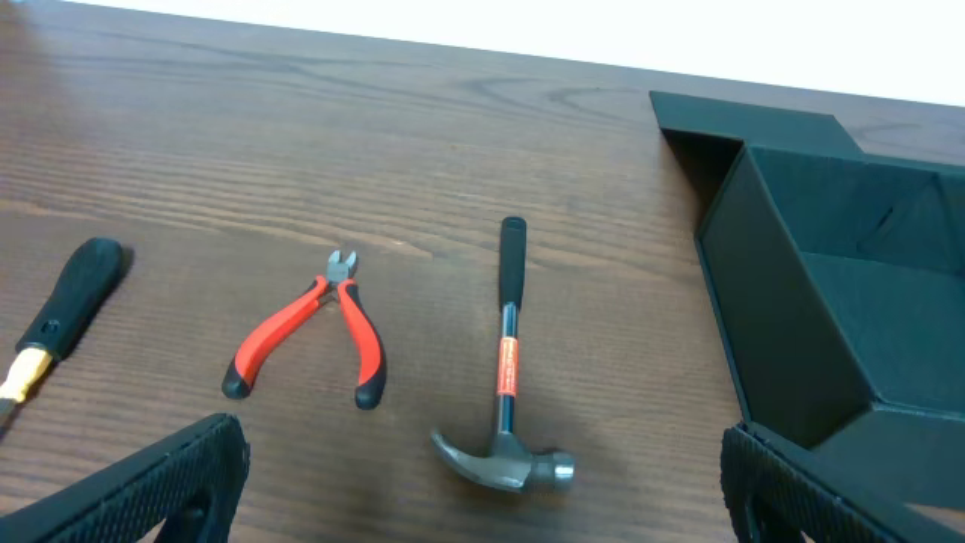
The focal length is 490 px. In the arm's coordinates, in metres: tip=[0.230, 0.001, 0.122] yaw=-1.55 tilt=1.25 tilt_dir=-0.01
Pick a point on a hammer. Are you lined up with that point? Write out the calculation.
Hammer: at (510, 355)
Where the gripper would land if lowered vertically: below the picture
Gap right in the picture ≈ 0.024 m
Gap up in the picture ≈ 0.109 m
Picture right, in the arm's axes = (cos(yaw), sin(yaw)) = (cos(-1.55), sin(-1.55)) = (0.021, -1.000)
Picture up, in the arm's axes = (-sin(yaw), cos(yaw)) = (1.000, 0.021)
Move = gap right · picture right + gap up · picture up = 0.024 · (0.021, -1.000) + 0.109 · (1.000, 0.021) = (0.110, -0.022) m
Goal = tip + move = (0.230, 0.001) + (0.110, -0.022) = (0.340, -0.021) m
Distance to move = √(0.110² + (-0.022)²) = 0.112 m
Lined up (within 0.02 m)? 0.112 ≥ 0.02, so no
